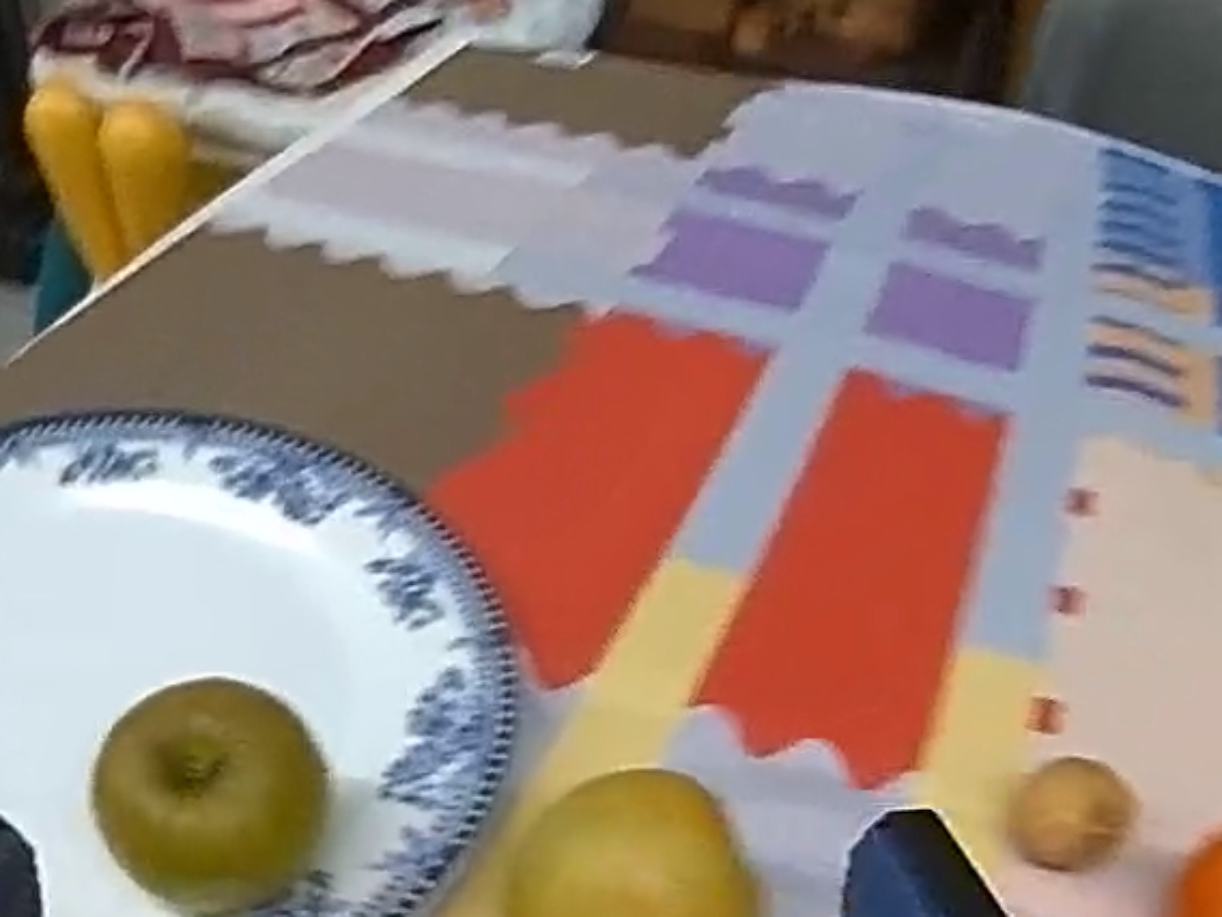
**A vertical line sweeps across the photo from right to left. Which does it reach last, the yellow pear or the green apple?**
the green apple

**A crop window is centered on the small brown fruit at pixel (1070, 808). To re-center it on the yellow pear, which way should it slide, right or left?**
left

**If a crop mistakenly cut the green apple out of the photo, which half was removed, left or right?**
left

